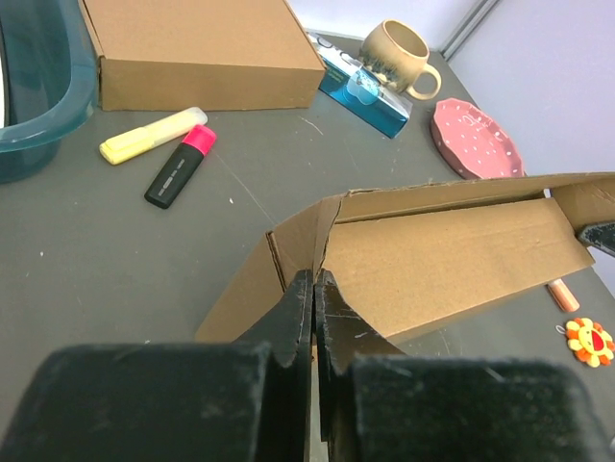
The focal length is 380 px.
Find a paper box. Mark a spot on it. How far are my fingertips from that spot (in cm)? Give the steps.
Where the fingertips would meet: at (314, 280), depth ≈ 14.9 cm
Paper box: at (419, 257), depth ≈ 20.8 cm
Forward = object depth − fingertip depth = 20.8 − 14.9 = 5.9 cm
Right of the fingertips ≈ 5.8 cm
Down from the fingertips ≈ -0.5 cm
Distance = √(forward² + right² + down²) = √(5.9² + 5.8² + (-0.5)²) = 8.3 cm
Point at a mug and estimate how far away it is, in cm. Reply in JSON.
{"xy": [394, 52], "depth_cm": 53.7}
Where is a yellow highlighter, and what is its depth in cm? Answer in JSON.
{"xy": [125, 146], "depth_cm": 34.9}
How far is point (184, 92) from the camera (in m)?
0.400
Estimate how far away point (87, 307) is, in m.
0.285
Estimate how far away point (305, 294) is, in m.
0.115
